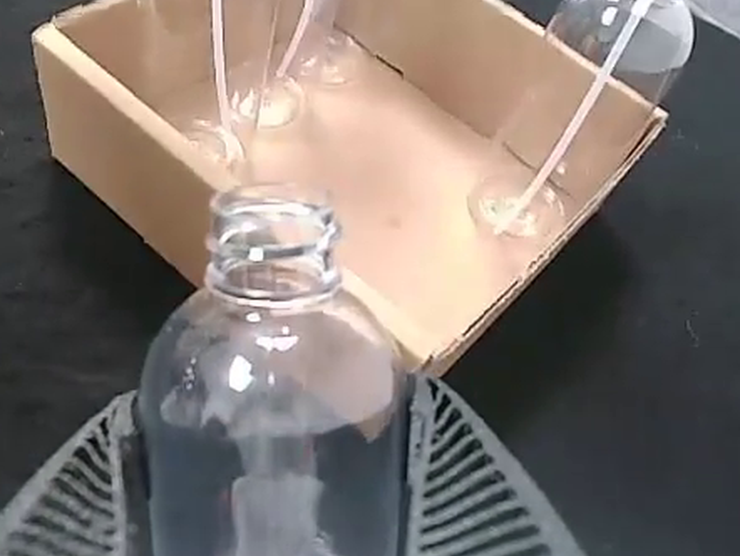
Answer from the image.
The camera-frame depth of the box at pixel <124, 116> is 202 millimeters.
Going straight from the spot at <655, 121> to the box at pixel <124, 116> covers 170 millimeters.
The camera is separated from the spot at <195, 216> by 211 millimeters.
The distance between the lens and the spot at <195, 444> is 109 millimeters.
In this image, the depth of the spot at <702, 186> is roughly 319 millimeters.
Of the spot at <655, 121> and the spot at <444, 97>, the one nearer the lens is the spot at <655, 121>.
